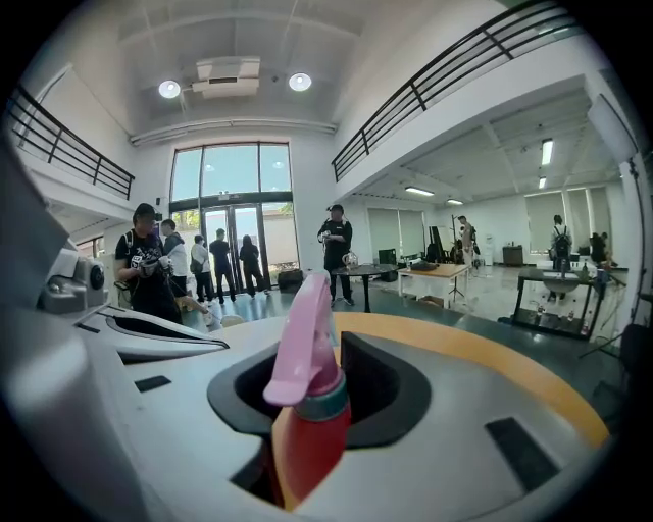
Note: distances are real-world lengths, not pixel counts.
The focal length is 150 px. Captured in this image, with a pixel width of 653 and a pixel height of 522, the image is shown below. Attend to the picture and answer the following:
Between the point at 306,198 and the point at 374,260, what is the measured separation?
116.47 inches

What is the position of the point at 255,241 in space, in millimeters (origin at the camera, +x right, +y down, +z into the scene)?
(-1820, -479, 3874)

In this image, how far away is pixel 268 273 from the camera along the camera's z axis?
4006mm

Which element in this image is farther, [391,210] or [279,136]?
[391,210]

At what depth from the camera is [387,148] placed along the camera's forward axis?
2.186 metres

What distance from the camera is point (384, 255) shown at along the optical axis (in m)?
4.553

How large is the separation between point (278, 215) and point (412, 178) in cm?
362.5

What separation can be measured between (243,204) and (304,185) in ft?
5.675

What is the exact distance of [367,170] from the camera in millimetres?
2755

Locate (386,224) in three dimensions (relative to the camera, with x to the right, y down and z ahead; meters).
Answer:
(2.197, -1.218, 5.162)

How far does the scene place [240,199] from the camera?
11.792ft

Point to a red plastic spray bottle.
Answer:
(305,428)

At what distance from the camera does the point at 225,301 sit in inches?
130.08

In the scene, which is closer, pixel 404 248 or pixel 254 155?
pixel 254 155

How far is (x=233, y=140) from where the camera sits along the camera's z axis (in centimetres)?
331.0

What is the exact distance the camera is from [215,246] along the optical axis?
3.102 metres

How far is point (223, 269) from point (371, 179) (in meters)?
3.832
